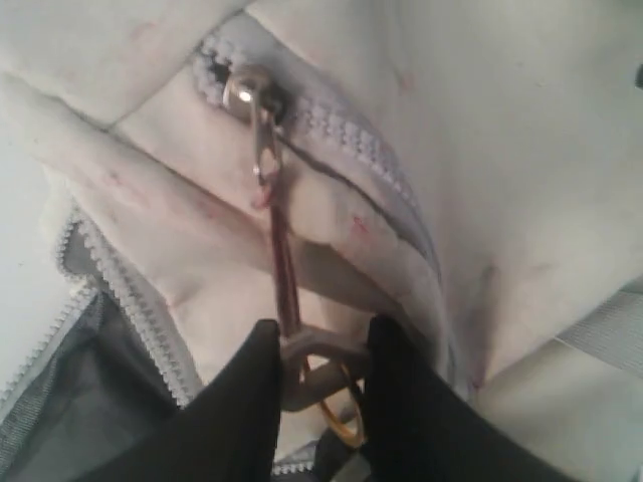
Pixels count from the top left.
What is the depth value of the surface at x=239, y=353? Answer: 9.5 cm
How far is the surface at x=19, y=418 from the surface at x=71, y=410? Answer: 2.0 cm
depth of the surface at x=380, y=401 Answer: 10.0 cm
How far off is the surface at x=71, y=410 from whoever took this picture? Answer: 20.0 cm
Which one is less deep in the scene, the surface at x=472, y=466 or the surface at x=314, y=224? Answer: the surface at x=472, y=466
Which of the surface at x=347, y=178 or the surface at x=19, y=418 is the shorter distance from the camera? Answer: the surface at x=347, y=178
